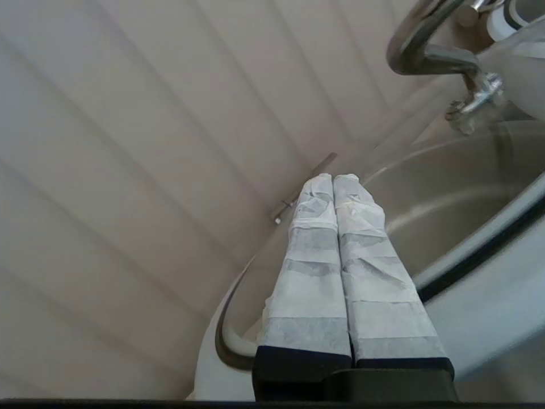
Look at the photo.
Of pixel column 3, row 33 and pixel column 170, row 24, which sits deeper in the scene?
pixel column 170, row 24
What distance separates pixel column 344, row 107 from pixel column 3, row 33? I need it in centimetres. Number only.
36.6
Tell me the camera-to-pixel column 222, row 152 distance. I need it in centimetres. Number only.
43.6
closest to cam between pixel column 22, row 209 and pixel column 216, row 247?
pixel column 22, row 209
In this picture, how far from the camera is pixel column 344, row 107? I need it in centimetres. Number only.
49.7
